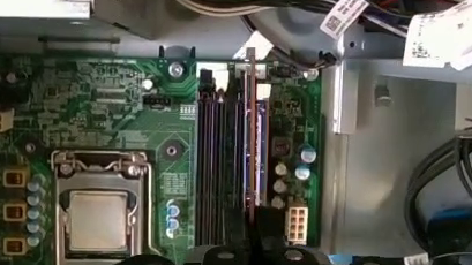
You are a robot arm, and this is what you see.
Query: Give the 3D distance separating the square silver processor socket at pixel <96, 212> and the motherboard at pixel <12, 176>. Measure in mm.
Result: I get 47 millimetres.
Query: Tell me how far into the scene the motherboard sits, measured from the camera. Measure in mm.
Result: 236 millimetres.
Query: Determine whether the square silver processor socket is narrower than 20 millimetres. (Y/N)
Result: N
